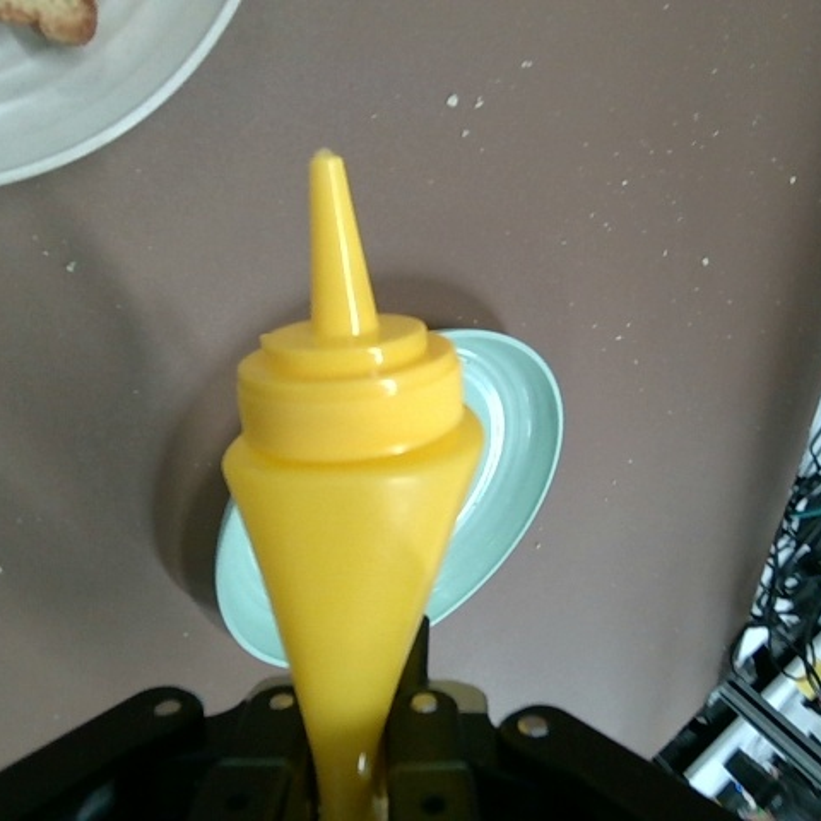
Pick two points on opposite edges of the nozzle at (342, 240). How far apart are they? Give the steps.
True span ≈ 2.9 cm
Edge pixels: (342, 161), (344, 339)
Span in pixels = √((344 − 342)² + (339 − 161)²) = 178 px
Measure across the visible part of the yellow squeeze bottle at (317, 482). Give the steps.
True span ≈ 4.1 cm
Edge pixels: (225, 455), (454, 524)
Span in pixels = √((454 − 225)² + (524 − 455)²) = 239 px
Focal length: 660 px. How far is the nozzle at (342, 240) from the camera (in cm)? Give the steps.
Depth = focal length × true span / span in pixels = 660 × 2.9 / 178 = 10.8 cm
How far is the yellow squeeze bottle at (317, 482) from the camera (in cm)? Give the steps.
Depth = focal length × true span / span in pixels = 660 × 4.1 / 239 = 11.3 cm
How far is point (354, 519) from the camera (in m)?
0.11
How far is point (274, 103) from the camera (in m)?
0.22
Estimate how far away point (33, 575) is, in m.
0.25
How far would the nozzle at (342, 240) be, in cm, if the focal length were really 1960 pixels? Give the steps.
Depth = focal length × true span / span in pixels = 1960 × 2.9 / 178 = 31.9 cm
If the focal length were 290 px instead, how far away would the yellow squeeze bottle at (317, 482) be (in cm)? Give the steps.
Depth = focal length × true span / span in pixels = 290 × 4.1 / 239 = 5.0 cm
